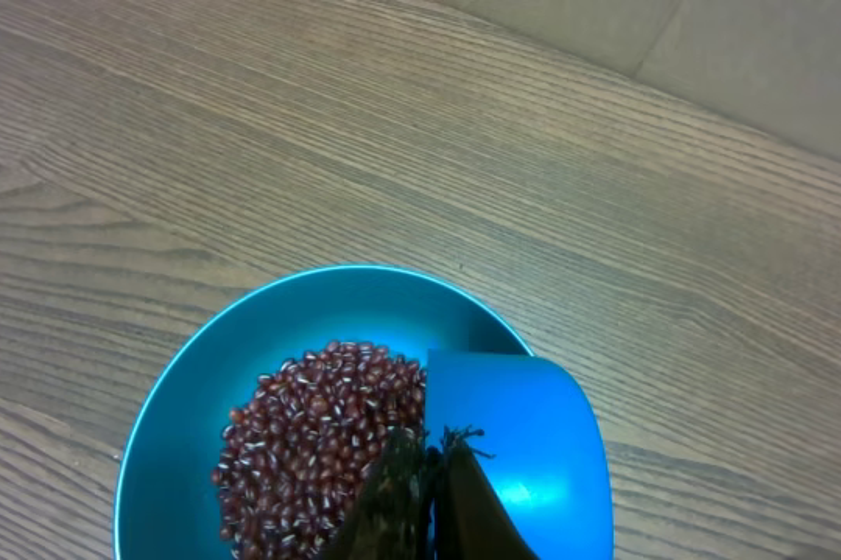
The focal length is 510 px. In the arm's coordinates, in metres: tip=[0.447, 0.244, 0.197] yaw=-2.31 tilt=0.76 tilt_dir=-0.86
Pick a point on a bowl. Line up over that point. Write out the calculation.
Bowl: pixel (390, 305)
Spot straight below the gripper: (398, 451)
Gap right in the picture ≈ -0.009 m
Gap up in the picture ≈ 0.065 m
Picture right, in the arm's axes = (cos(yaw), sin(yaw)) = (cos(-2.31), sin(-2.31)) = (-0.674, -0.739)
Picture up, in the arm's axes = (-sin(yaw), cos(yaw)) = (0.739, -0.674)
Move = gap right · picture right + gap up · picture up = -0.009 · (-0.674, -0.739) + 0.065 · (0.739, -0.674) = (0.054, -0.037) m
Goal = tip + move = (0.447, 0.244) + (0.054, -0.037) = (0.501, 0.207) m
Distance to move = √(0.054² + (-0.037)²) = 0.065 m
Already lined up (within 0.02 m)? 0.065 ≥ 0.02, so no
